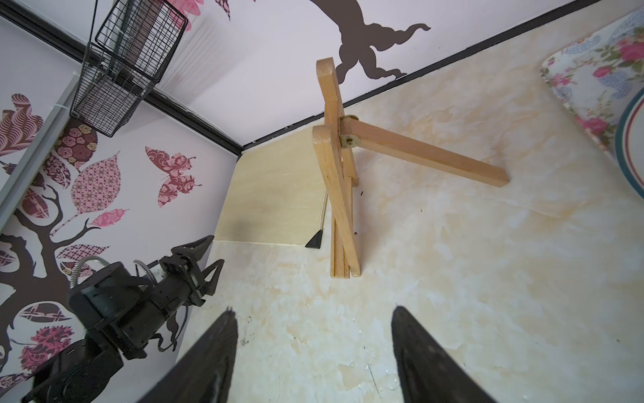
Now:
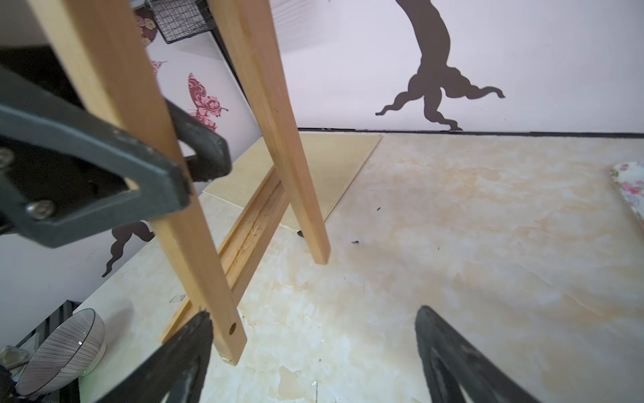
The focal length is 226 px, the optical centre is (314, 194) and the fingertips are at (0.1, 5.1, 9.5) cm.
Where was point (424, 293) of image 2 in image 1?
[422, 257]
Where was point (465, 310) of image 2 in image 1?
[458, 258]
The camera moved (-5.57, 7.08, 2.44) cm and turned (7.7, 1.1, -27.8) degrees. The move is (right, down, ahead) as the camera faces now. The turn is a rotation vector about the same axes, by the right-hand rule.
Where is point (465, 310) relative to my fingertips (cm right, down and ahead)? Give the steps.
Match in image 1: (458, 258)
Lens distortion: small
Without the rotation = (458, 258) rotated by (-7.7, -1.1, 27.8) degrees = (405, 354)
Shift in x = 405 - 465 = -60 px
Pixels from centre = 405 - 314 = 91 px
Depth = (focal length * move right - pixels from centre * move ahead) / shift = (226 * (-5.57) - 91 * 2.44) / (-60) = (-1258.82 - 222.04) / (-60) = -1480.86 / (-60) = 24.7 cm
Right of the camera ~ 16.7 cm
Down from the camera ~ 11.9 cm
From the fingertips = (right, down, depth) - fingertips = (16.7, 11.9, 24.7) - (0.1, 5.1, 9.5) = (16.6, 6.8, 15.2) cm
Between the fingers? no
